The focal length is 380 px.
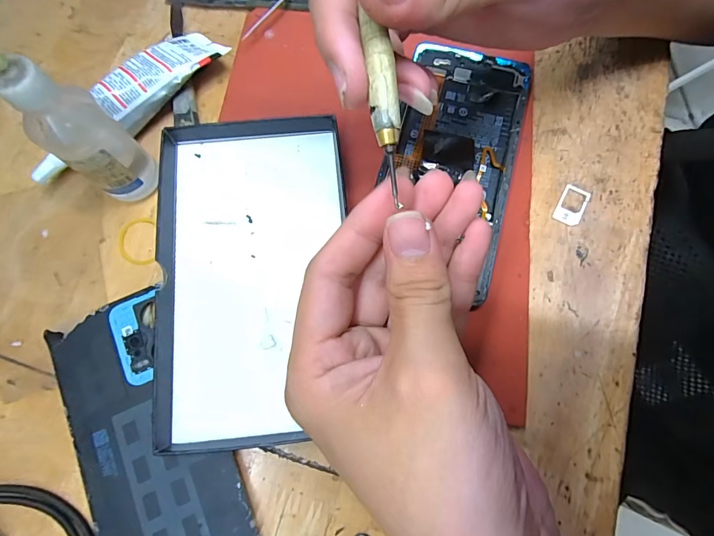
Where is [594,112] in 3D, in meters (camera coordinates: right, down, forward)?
(0.157, -0.103, 0.252)

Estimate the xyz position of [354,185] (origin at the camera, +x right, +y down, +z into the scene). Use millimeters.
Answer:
(-2, -50, 230)

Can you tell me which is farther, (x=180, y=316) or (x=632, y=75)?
(x=632, y=75)

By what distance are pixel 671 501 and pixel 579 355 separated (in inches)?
9.50

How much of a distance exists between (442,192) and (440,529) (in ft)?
0.364

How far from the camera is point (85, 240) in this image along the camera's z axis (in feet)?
0.765

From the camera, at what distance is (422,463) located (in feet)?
0.353

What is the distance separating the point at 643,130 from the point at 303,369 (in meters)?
0.264

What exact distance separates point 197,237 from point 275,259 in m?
0.048

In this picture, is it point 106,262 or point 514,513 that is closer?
point 514,513

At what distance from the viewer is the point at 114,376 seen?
204 millimetres

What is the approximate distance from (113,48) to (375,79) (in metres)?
0.249

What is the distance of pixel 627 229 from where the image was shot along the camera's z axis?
0.230m

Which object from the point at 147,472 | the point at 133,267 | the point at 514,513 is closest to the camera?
the point at 514,513

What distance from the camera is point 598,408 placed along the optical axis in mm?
205

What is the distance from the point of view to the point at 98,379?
20.3 cm

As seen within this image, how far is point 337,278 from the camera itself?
0.475ft

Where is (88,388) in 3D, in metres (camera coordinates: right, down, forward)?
(-0.143, 0.064, 0.203)

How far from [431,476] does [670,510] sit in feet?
1.214

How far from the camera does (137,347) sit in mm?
208

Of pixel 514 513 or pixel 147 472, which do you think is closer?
pixel 514 513

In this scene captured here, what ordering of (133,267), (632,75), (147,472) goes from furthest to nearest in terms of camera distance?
(632,75), (133,267), (147,472)

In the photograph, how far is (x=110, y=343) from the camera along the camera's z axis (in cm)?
20.7
